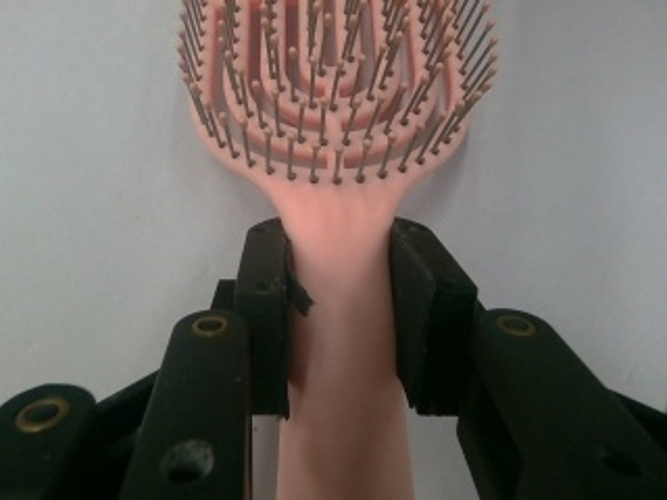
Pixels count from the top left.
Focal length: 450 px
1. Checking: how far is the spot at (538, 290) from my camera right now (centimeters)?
11.6 cm
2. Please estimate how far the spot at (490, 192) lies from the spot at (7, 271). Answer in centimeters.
12.8 cm
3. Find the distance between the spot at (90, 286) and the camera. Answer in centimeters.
10.9 cm
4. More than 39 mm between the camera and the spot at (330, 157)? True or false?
True
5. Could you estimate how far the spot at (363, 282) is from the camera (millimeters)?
91 mm
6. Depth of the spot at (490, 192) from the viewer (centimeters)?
12.2 cm
